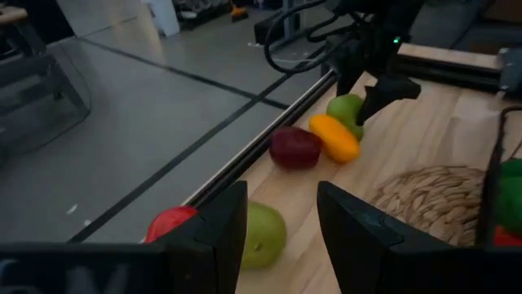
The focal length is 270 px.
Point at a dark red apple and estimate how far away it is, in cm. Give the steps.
Pixel: (294, 143)
Opposite edges: (270, 142), (319, 154)
Apparent size = sqrt((319 - 270)^2 + (154 - 142)^2) = 50 px
Actual size ≈ 7.8 cm
Depth = focal length * actual size / apparent size = 270 * 7.8 / 50 = 42.1 cm
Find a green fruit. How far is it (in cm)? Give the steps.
Pixel: (265, 242)
Opposite edges: (262, 267), (269, 207)
Apparent size = sqrt((269 - 262)^2 + (267 - 207)^2) = 60 px
Actual size ≈ 6.9 cm
Depth = focal length * actual size / apparent size = 270 * 6.9 / 60 = 31.1 cm
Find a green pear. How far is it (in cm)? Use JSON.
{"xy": [345, 104], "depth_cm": 45.6}
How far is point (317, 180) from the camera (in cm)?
41.9
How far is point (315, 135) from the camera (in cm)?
43.3
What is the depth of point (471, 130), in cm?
46.3
